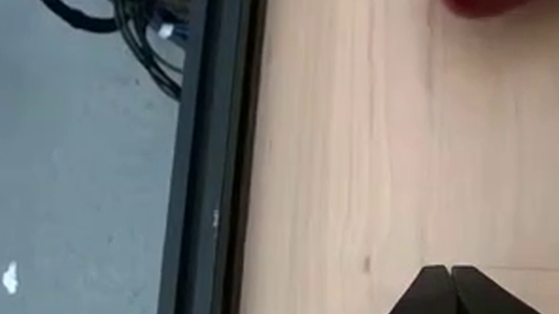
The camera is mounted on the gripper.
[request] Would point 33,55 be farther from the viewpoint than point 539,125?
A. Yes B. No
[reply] A. Yes
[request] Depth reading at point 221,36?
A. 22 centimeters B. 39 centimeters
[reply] A. 22 centimeters
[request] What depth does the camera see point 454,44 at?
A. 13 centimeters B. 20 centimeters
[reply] B. 20 centimeters
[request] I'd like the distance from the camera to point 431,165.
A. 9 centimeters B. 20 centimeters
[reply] B. 20 centimeters
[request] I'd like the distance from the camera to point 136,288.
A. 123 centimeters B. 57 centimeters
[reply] A. 123 centimeters
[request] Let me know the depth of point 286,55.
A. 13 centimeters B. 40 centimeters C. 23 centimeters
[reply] C. 23 centimeters
